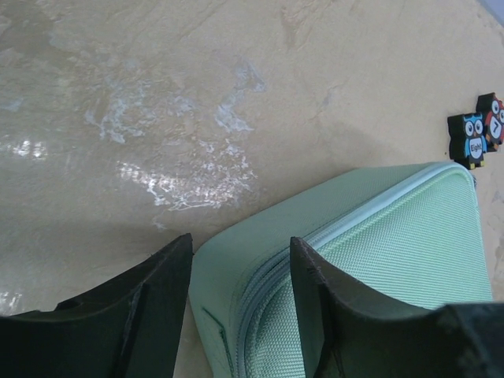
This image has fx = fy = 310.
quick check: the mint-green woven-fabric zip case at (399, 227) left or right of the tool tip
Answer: right
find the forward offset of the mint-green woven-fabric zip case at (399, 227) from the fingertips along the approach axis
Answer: 0.026 meters
